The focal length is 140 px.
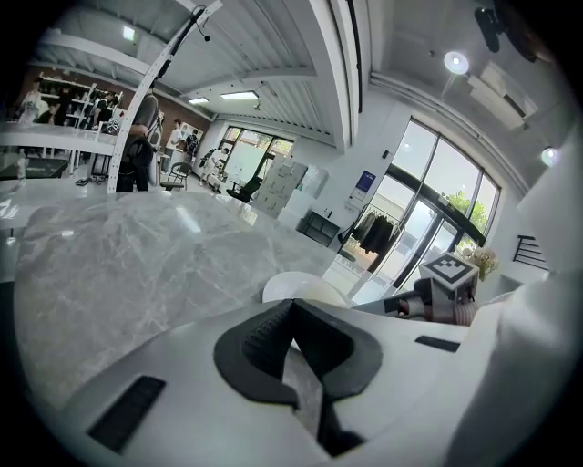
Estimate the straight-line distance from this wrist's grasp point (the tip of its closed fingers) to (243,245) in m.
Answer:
0.21

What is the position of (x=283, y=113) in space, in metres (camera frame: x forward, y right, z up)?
(2.831, -0.180, 3.014)

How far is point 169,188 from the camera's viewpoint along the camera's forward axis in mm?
1079

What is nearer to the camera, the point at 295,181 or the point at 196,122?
the point at 295,181

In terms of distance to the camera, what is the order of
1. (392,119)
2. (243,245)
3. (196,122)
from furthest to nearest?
1. (196,122)
2. (392,119)
3. (243,245)

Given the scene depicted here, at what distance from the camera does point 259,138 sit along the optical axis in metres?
3.95

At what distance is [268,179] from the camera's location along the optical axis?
322.6 centimetres

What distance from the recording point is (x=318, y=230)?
3.17m

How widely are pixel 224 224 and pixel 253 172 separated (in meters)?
4.38

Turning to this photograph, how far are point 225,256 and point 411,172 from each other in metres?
4.10

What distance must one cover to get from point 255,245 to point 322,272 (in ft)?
0.61

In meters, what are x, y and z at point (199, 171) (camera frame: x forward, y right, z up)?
(4.522, -3.525, 2.412)

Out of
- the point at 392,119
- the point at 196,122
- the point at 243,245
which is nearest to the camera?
the point at 243,245

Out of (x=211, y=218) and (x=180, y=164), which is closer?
(x=211, y=218)

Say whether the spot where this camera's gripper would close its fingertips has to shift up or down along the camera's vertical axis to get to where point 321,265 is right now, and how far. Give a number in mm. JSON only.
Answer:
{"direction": "down", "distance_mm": 43}

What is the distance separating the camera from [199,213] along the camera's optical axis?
306 millimetres

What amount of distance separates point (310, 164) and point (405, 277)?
3.76 meters

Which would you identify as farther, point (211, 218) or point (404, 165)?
point (404, 165)

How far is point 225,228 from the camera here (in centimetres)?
31.2

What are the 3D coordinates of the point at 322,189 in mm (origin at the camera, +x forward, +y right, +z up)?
(3177, 767, 1054)

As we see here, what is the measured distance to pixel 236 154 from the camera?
166.85 inches

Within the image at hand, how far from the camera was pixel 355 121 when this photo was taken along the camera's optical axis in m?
2.06

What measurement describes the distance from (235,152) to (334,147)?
3349mm

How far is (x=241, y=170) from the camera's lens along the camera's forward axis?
12.989 feet

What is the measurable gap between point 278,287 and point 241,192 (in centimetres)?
387.9

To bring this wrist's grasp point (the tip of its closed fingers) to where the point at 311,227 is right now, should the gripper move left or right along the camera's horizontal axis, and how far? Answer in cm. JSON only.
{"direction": "right", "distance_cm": 46.6}

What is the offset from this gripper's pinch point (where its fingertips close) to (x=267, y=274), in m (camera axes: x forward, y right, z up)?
(0.133, -0.051, -0.021)
